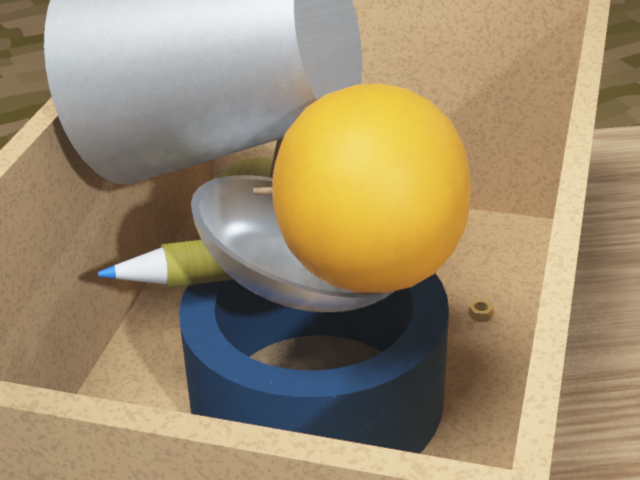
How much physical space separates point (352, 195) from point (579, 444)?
162mm

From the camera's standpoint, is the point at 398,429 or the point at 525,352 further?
the point at 525,352

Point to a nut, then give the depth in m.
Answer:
[481, 310], 0.496 m

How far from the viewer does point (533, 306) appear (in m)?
0.498

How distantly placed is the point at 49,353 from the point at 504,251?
22.2cm

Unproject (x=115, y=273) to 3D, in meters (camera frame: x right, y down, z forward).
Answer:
(-0.076, 0.012, 0.414)

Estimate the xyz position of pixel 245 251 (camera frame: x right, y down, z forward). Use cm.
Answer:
(-2.7, 0.4, 40.5)

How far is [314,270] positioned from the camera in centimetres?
36.0

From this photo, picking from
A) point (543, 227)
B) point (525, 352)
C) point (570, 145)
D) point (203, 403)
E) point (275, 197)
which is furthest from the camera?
point (543, 227)

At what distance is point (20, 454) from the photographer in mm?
294

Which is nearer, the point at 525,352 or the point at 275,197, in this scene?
the point at 275,197

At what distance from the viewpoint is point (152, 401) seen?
0.454 m

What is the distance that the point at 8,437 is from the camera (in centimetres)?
29.2

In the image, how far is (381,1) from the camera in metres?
0.511

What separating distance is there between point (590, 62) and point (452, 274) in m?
0.127

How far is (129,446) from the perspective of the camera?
0.281m

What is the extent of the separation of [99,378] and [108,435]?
0.622 feet

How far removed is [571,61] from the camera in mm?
504
